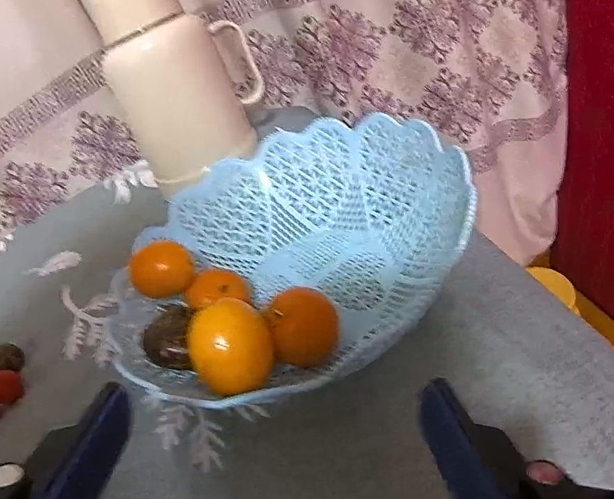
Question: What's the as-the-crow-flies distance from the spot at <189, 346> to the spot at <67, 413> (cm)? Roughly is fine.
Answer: Around 13 cm.

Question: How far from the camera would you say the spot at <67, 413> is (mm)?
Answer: Around 238 mm.

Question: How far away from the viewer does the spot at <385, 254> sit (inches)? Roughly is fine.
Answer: Around 10 in.

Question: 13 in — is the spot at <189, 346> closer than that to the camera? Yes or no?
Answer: Yes.

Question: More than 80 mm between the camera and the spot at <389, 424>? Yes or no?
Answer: Yes.

